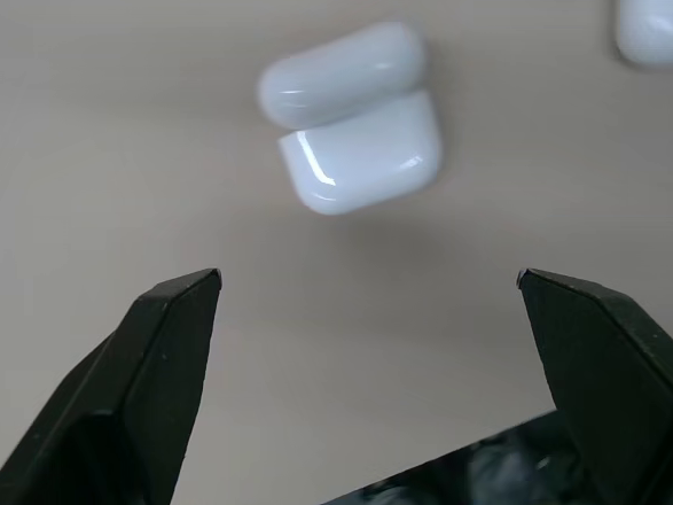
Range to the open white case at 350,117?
13.2 cm
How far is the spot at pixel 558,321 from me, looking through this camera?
8.8 cm
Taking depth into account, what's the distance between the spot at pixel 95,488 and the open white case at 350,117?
10.9 cm
